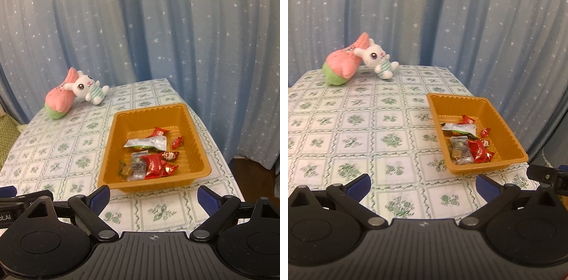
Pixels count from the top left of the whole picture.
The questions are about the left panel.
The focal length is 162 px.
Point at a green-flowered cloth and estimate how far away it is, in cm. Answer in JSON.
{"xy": [53, 151], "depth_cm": 48.8}
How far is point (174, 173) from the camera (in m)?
0.361
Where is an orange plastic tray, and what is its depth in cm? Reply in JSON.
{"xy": [120, 138], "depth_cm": 43.5}
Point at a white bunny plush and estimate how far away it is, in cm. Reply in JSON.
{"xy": [87, 88], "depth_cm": 62.7}
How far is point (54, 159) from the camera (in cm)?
45.7
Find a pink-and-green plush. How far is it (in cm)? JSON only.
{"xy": [58, 100], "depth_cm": 57.9}
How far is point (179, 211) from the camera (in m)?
0.296
